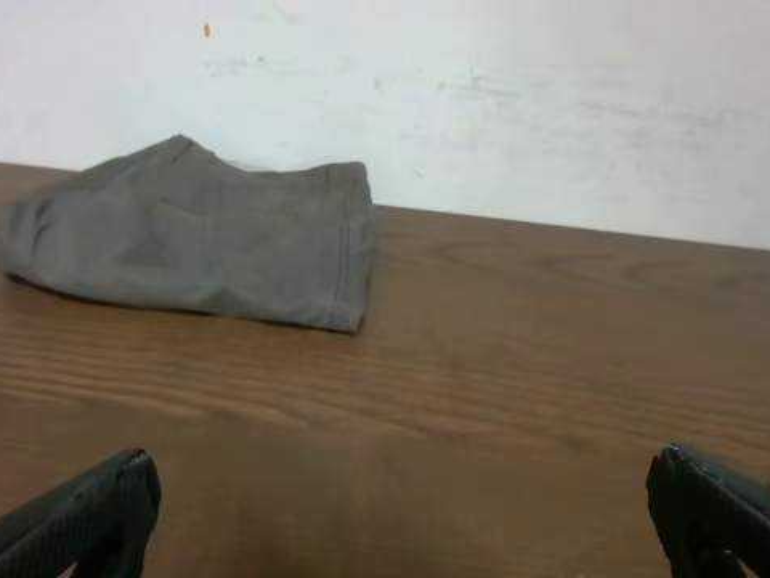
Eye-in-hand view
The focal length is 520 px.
Fingertips to the fabric at (167, 232), what's the distance (inches)?
15.5 inches
